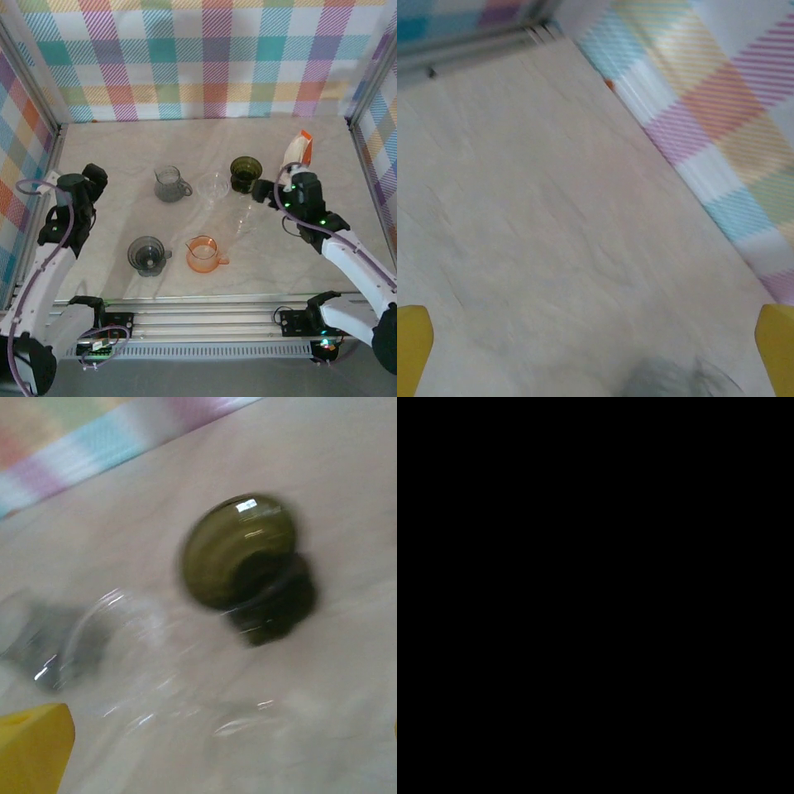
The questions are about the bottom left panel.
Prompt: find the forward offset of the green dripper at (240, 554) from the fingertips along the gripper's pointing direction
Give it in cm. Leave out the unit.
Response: 20.9

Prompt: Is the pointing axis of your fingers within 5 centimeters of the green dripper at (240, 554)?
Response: yes

